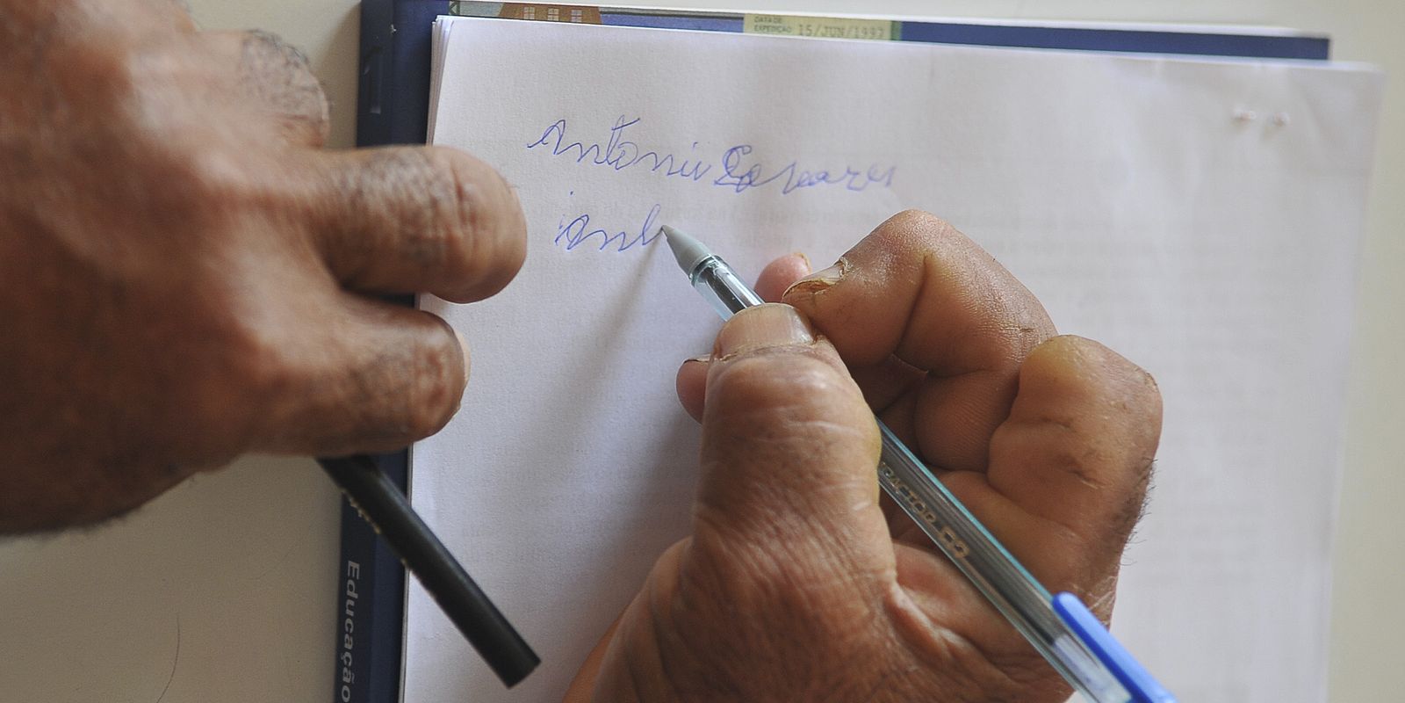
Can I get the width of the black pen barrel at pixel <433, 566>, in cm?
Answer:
Probably around 0.8 cm.
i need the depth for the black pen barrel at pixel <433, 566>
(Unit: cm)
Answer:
I'd say 23.6 cm.
